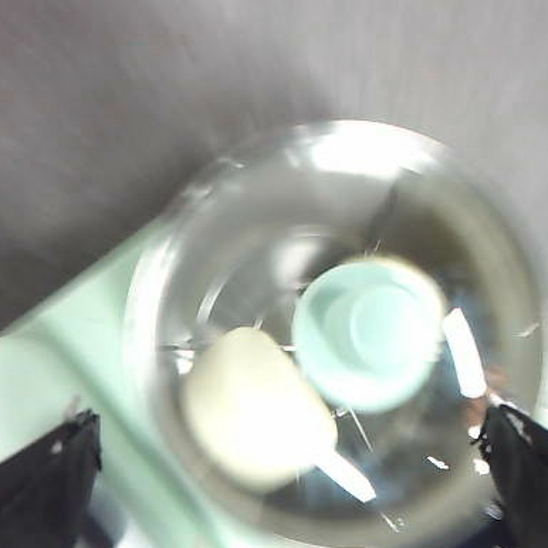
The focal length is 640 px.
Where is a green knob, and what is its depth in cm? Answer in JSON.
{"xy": [371, 334], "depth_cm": 18.7}
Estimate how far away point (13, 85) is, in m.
0.366
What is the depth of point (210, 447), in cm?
22.8
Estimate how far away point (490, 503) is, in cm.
23.4
